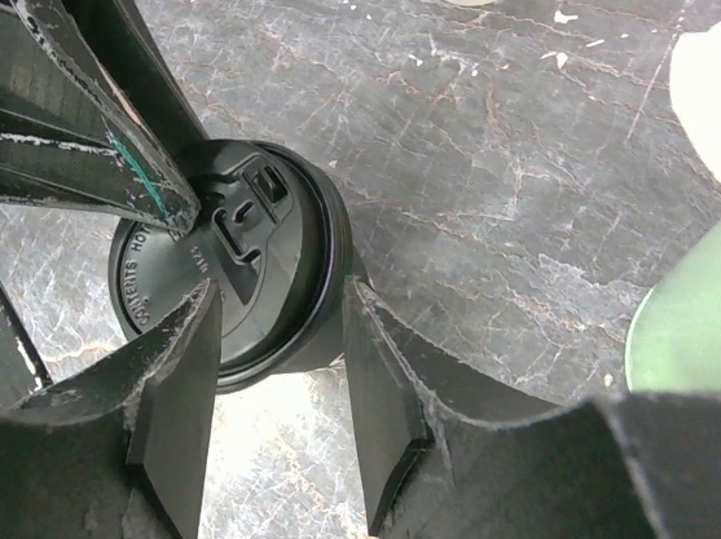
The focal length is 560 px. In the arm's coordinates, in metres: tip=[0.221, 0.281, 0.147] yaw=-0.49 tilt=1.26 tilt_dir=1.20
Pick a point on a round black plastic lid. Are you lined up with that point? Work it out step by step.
Round black plastic lid: pixel (254, 247)
Where the gripper would land if lowered straight down: (311, 312)
Offset right in the picture ≈ -0.017 m
Offset up in the picture ≈ 0.021 m
Picture right, in the arm's axes = (cos(yaw), sin(yaw)) = (cos(-0.49), sin(-0.49)) = (0.882, -0.471)
Picture up, in the arm's axes = (-sin(yaw), cos(yaw)) = (0.471, 0.882)
Move = offset right × picture right + offset up × picture up = -0.017 × (0.882, -0.471) + 0.021 × (0.471, 0.882) = (-0.005, 0.027) m
Target = tip + move = (0.221, 0.281) + (-0.005, 0.027) = (0.216, 0.308) m
Distance to move = √((-0.005)² + 0.027²) = 0.027 m
Lined up (within 0.02 m)? 0.027 ≥ 0.02, so no
